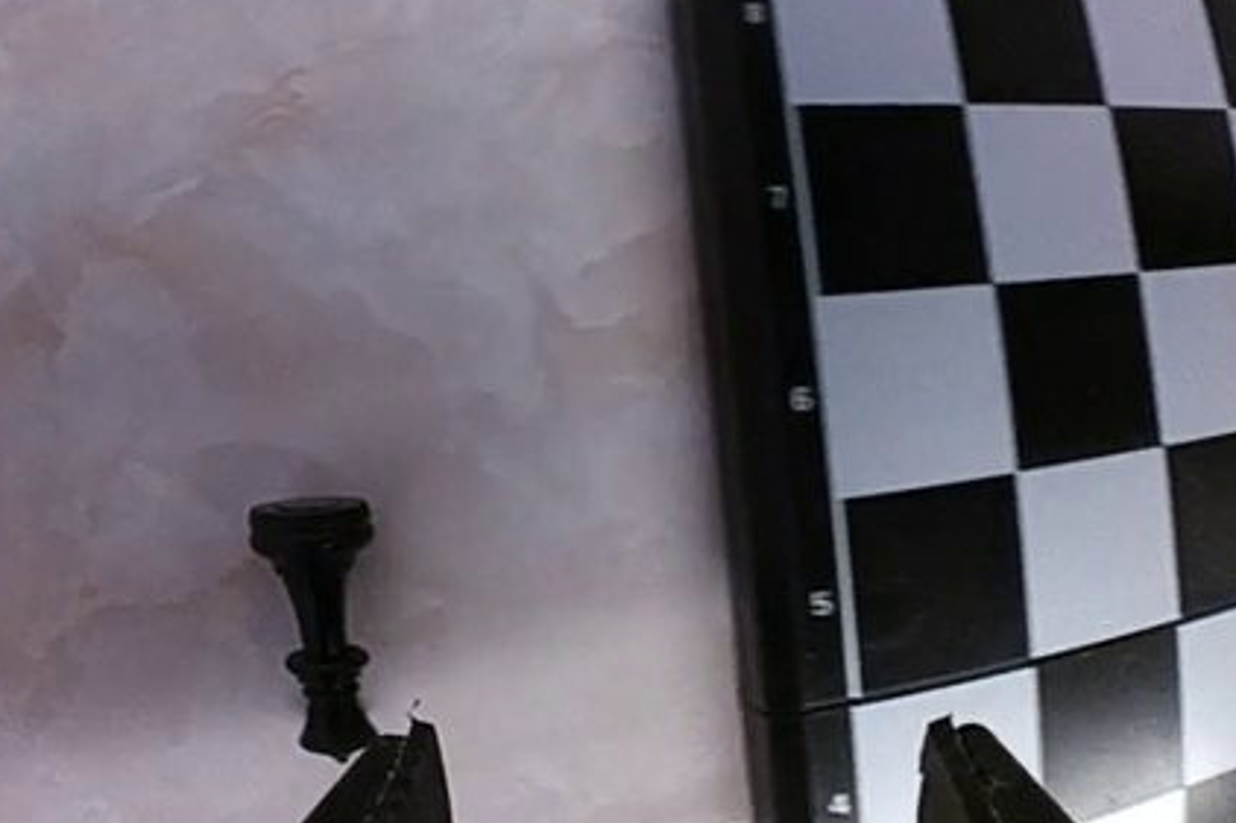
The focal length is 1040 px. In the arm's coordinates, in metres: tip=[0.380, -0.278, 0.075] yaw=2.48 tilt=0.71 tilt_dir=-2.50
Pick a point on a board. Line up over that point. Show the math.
Board: pixel (1137, 235)
Spot straight below the gripper: (590, 675)
Offset right in the image: about 0.098 m
Offset up in the image: about 0.071 m
Image right, in the arm's axes = (cos(yaw), sin(yaw)) = (cos(2.48), sin(2.48)) = (-0.789, 0.614)
Image up, in the arm's axes = (-sin(yaw), cos(yaw)) = (-0.614, -0.789)
Move = offset right * image right + offset up * image up = 0.098 * (-0.789, 0.614) + 0.071 * (-0.614, -0.789) = (-0.121, 0.004) m
Target = tip + move = (0.380, -0.278) + (-0.121, 0.004) = (0.259, -0.274) m
Distance to move = sqrt((-0.121)^2 + 0.004^2) = 0.121 m
Already lined up (within 0.02 m)? 0.121 >= 0.02, so no
